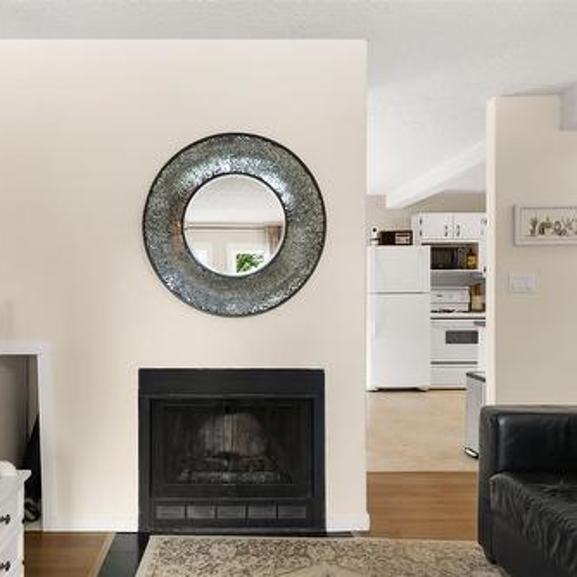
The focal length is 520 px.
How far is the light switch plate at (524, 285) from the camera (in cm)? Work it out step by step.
Endpoints: (508, 284), (536, 284)
Actual size: about 18.1 cm
Apparent size = 536 - 508 = 28 px
Distance from the camera = focal length * actual size / apparent size = 520 * 18.1 / 28 = 336.1 cm
